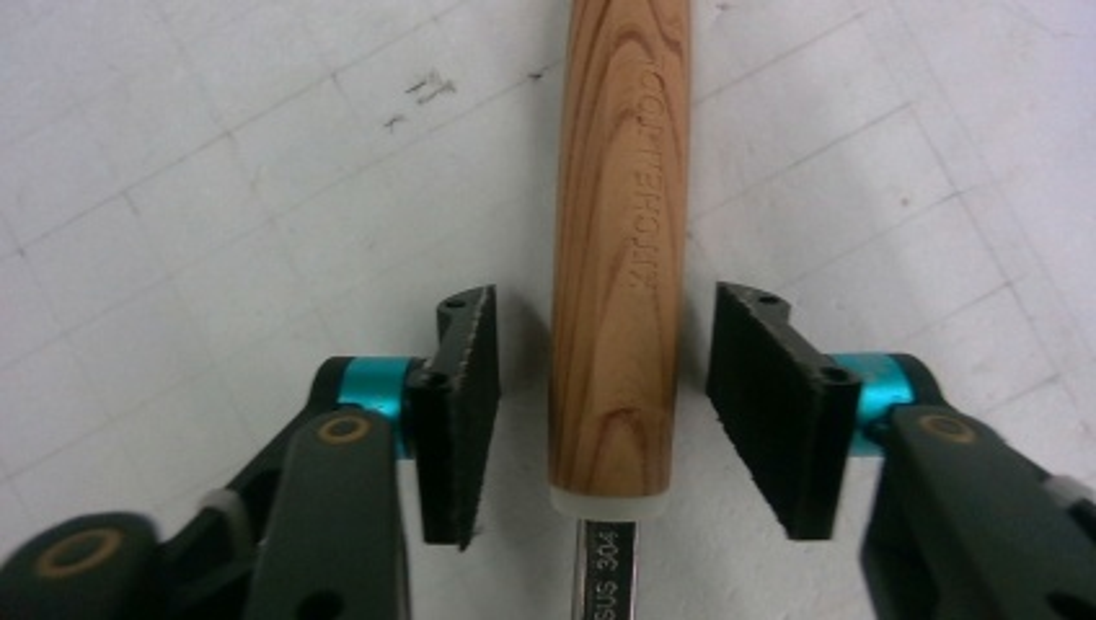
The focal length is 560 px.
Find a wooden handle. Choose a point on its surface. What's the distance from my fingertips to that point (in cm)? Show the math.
Where the fingertips would meet: pixel (591, 352), depth ≈ 11.2 cm
Wooden handle: pixel (626, 104), depth ≈ 8.8 cm
Forward = object depth − fingertip depth = 8.8 − 11.2 = -2.4 cm
Right of the fingertips ≈ 0.4 cm
Down from the fingertips ≈ -4.1 cm
Total distance = √(forward² + right² + down²) = √((-2.4)² + 0.4² + (-4.1)²) = 4.8 cm
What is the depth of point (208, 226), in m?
0.105
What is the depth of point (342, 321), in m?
0.104
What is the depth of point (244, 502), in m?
0.065
